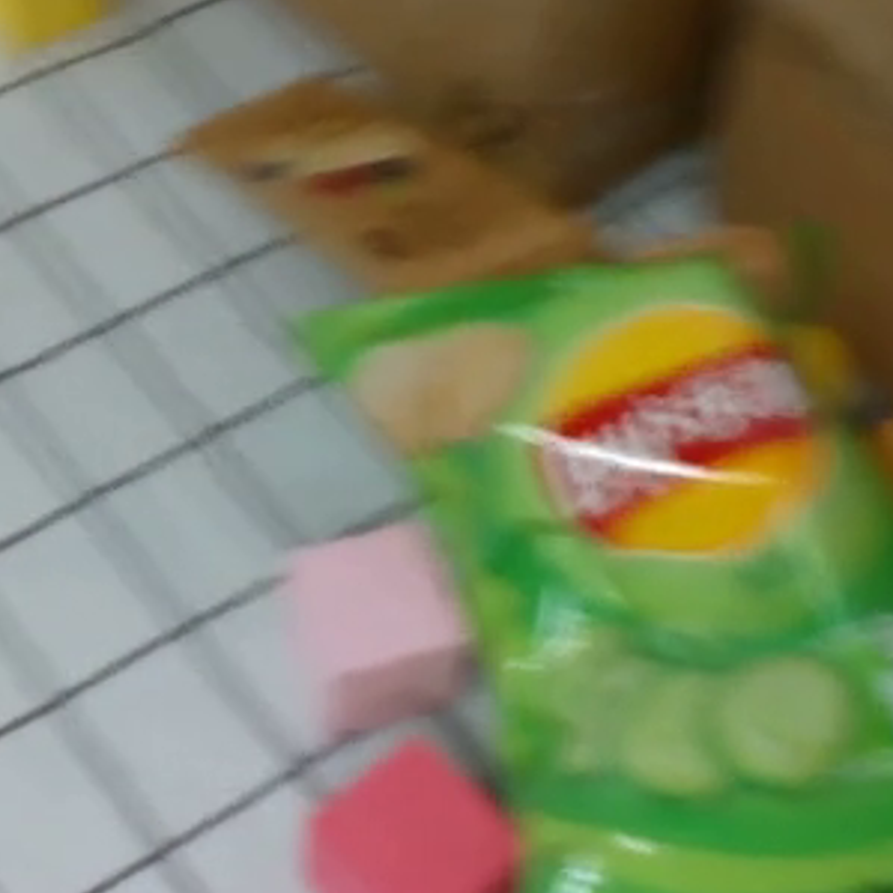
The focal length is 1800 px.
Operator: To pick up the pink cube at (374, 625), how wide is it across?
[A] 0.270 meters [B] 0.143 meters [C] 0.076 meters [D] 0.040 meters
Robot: [D] 0.040 meters
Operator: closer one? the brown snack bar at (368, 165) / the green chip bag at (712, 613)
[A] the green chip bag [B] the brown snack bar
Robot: [A] the green chip bag
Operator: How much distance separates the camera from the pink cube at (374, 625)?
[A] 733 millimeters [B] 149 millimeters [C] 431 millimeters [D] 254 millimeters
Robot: [C] 431 millimeters
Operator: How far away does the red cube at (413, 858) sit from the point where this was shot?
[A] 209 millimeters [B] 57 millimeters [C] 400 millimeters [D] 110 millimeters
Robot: [C] 400 millimeters
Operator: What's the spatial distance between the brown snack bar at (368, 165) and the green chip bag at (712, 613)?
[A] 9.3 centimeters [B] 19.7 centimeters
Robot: [B] 19.7 centimeters
